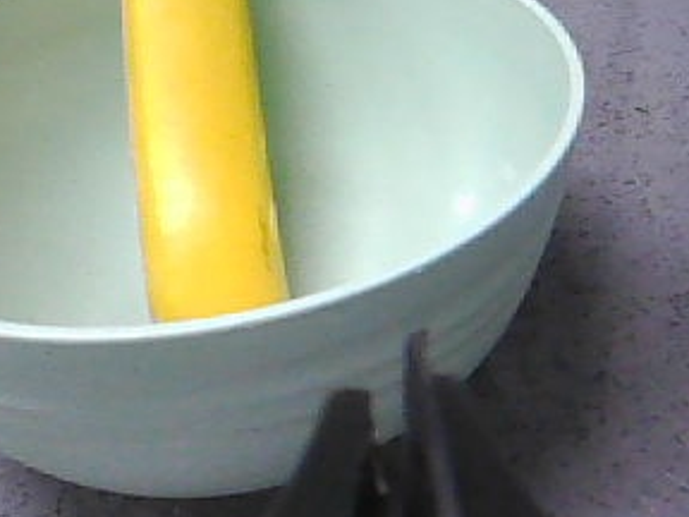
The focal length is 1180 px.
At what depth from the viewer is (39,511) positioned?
323 millimetres

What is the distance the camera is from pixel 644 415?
331 mm

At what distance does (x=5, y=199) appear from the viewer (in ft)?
1.196

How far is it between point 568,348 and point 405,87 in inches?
3.84

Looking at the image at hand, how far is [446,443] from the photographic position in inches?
3.92

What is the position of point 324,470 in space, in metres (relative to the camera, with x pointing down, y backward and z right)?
(0.017, -0.096, -0.002)

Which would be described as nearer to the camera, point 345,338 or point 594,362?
point 345,338

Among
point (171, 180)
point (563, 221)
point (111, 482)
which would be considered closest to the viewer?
point (111, 482)

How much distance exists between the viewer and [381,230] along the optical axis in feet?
1.262

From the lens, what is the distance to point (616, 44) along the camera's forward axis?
1.676ft

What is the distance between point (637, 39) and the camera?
514mm

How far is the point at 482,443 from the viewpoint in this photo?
0.101 meters

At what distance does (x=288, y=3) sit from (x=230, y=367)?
0.605ft

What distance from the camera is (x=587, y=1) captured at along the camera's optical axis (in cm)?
54.9

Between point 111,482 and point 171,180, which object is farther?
point 171,180

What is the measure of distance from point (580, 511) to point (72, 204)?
0.183 m

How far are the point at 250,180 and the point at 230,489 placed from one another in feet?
0.313

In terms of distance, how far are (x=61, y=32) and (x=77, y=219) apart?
6.0 centimetres

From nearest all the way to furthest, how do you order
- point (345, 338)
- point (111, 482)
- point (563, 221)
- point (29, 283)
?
point (345, 338)
point (111, 482)
point (29, 283)
point (563, 221)

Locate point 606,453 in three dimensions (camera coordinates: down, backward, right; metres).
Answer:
(0.052, -0.321, 0.070)

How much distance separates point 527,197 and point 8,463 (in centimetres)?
17.2

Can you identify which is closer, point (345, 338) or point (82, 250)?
point (345, 338)

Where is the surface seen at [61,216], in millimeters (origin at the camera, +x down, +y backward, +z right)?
(-14, -377, -90)
